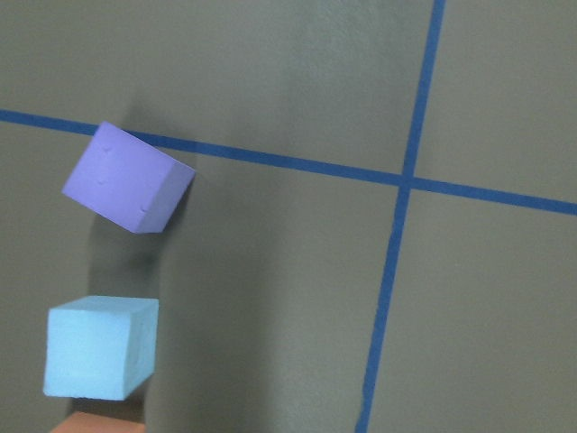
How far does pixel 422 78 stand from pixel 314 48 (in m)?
0.096

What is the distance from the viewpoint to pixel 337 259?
1.156 ft

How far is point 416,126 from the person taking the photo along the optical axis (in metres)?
0.354

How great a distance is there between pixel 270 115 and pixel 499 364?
28.5 centimetres

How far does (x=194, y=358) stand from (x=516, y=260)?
28.4 centimetres

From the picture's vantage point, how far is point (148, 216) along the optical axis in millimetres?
305

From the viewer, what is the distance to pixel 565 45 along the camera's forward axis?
35.4cm

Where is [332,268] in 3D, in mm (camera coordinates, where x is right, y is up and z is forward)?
(37, -45, 352)

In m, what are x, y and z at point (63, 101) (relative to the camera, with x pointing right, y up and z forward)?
(-0.195, 0.098, 0.360)

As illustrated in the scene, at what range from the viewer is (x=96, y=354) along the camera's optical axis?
0.292 m

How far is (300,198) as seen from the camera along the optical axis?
35.4 cm

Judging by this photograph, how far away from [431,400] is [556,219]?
0.185 metres

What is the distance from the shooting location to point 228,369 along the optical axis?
13.81 inches

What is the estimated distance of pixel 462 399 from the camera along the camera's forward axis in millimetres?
347

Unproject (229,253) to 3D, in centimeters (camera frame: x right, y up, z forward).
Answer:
(-5.0, -3.2, 35.4)

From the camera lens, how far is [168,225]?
1.166 ft

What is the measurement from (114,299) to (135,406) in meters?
0.095

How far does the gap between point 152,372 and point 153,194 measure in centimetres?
15.9
